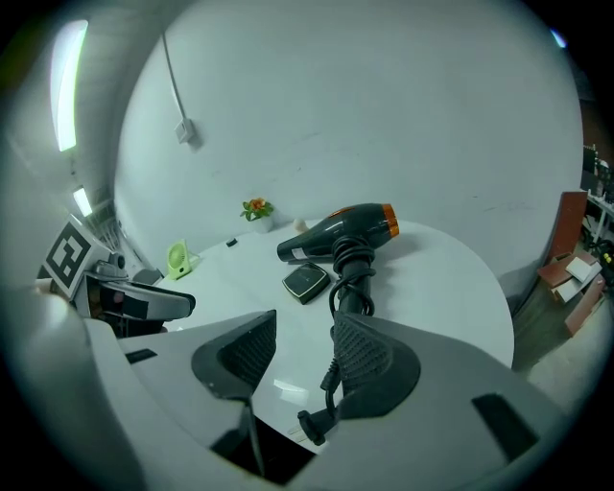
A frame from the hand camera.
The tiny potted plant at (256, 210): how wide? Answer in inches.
~5.3 in
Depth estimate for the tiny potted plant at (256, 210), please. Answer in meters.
~0.514 m
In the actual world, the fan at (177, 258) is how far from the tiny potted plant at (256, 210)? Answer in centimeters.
~45.4 cm
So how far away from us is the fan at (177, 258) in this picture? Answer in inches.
~21.3 in
